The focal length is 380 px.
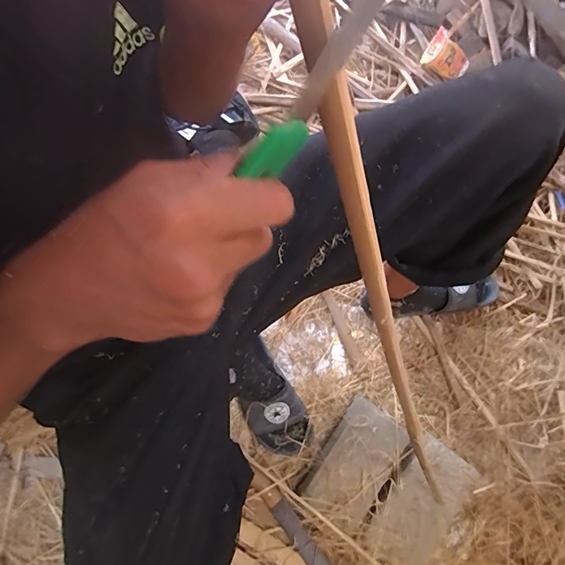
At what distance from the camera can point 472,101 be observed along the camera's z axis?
12.16 inches

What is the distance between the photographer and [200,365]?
40.6 centimetres

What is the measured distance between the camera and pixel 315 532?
60.9cm

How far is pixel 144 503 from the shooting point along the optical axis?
0.382 meters

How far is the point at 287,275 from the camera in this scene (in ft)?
1.300

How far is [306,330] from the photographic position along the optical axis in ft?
2.474

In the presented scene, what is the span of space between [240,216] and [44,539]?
788 mm

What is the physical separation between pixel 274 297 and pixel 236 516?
1.084 ft

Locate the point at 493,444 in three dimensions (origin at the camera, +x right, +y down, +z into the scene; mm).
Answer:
(385, 295, 698)

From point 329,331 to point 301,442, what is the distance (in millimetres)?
211

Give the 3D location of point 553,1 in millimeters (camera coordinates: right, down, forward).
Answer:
(661, -685, 934)

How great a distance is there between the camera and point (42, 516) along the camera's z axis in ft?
2.178

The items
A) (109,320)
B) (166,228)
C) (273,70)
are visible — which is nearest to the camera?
(166,228)

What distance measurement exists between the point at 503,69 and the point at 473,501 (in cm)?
69.3

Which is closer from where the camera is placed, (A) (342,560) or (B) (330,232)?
(B) (330,232)

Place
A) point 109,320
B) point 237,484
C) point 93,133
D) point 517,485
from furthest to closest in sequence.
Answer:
point 517,485, point 237,484, point 93,133, point 109,320

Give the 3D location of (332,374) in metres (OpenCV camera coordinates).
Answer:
(0.095, 0.176, 0.732)

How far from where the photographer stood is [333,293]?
75.8 centimetres

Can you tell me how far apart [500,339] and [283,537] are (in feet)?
1.749

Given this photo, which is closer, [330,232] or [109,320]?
[109,320]

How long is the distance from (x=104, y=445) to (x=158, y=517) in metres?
0.090

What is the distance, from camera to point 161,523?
0.384 metres

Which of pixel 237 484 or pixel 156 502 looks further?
pixel 237 484
